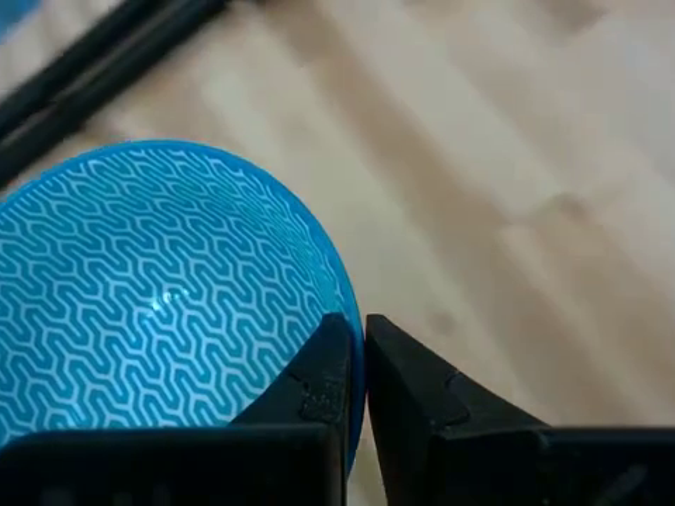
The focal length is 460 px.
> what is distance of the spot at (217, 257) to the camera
138 mm
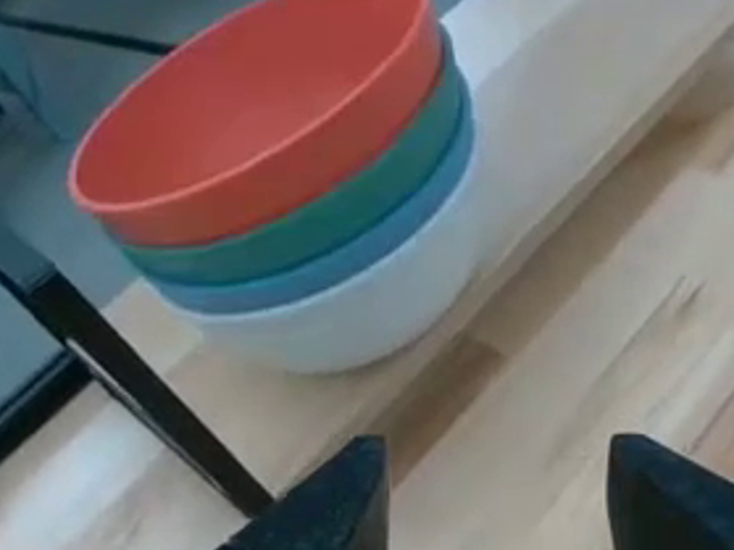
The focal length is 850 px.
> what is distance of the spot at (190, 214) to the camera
302 mm
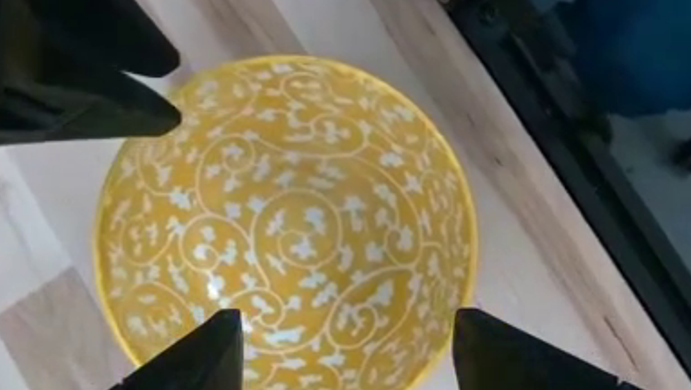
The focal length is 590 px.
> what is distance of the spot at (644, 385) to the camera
230 mm
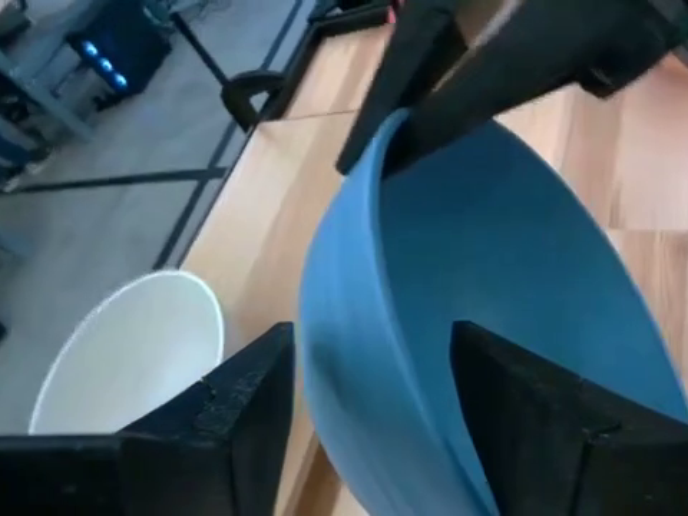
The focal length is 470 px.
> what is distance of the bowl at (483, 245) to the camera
182 mm
